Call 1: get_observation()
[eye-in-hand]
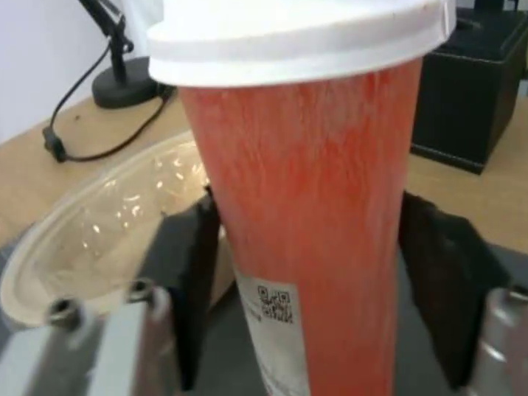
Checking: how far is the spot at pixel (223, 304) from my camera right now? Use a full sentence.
The depth at the spot at pixel (223, 304) is 28.1 centimeters.

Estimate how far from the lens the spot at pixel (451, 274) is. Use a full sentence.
The image puts the spot at pixel (451, 274) at a depth of 9.4 centimeters.

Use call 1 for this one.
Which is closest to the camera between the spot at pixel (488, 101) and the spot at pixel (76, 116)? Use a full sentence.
For the spot at pixel (488, 101) versus the spot at pixel (76, 116), closer to the camera is the spot at pixel (488, 101).

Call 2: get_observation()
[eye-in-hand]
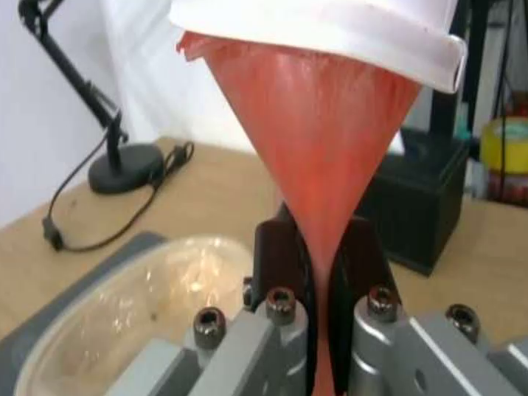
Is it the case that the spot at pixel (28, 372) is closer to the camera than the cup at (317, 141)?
no

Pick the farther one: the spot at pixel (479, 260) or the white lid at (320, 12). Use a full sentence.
Comparing how far the spot at pixel (479, 260) and the white lid at (320, 12) are from the camera, the farther is the spot at pixel (479, 260).

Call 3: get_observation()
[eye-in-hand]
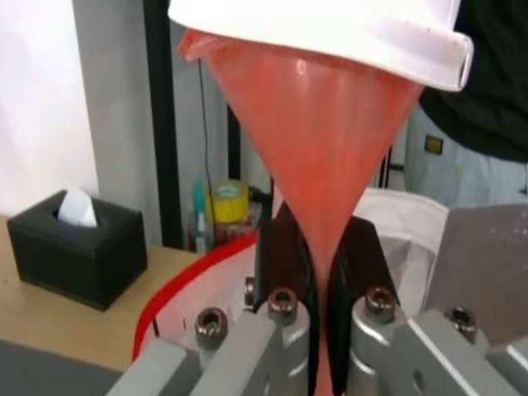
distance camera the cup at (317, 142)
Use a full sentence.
Measured from the camera, the cup at (317, 142) is 9.3 centimeters away.

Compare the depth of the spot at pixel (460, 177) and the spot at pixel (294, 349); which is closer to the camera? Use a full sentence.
Of the spot at pixel (294, 349) and the spot at pixel (460, 177), the one nearer the lens is the spot at pixel (294, 349).

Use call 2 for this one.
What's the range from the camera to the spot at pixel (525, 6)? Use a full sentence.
From the lens, the spot at pixel (525, 6) is about 191.9 centimeters away.

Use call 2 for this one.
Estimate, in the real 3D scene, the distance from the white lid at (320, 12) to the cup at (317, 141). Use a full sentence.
The cup at (317, 141) lies at a distance from the white lid at (320, 12) of about 2.5 centimeters.

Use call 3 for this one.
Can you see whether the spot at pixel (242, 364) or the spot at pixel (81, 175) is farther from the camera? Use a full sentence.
Of the spot at pixel (242, 364) and the spot at pixel (81, 175), the more distant from the viewpoint is the spot at pixel (81, 175).

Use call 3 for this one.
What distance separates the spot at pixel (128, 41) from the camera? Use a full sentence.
The camera sees the spot at pixel (128, 41) at a depth of 81.5 centimeters.

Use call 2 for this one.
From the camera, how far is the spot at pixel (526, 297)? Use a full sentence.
The distance from the camera to the spot at pixel (526, 297) is 36.6 centimeters.

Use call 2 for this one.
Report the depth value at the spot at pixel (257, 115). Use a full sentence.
The spot at pixel (257, 115) is at a depth of 9.9 centimeters.

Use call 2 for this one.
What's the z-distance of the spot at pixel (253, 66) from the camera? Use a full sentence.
The z-distance from the camera to the spot at pixel (253, 66) is 9.4 centimeters.

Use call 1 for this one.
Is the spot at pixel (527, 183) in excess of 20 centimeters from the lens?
yes

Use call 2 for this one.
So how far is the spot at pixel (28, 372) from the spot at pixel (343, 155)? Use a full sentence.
Between the spot at pixel (28, 372) and the spot at pixel (343, 155), the distance is 29.6 centimeters.

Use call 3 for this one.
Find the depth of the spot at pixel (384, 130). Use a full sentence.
The spot at pixel (384, 130) appears at a camera distance of 9.7 centimeters.

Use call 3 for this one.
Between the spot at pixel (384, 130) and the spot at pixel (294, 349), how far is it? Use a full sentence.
Taking depth into account, the spot at pixel (294, 349) and the spot at pixel (384, 130) are 5.0 centimeters apart.

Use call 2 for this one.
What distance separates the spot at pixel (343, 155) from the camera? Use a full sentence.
The range from the camera to the spot at pixel (343, 155) is 9.5 centimeters.

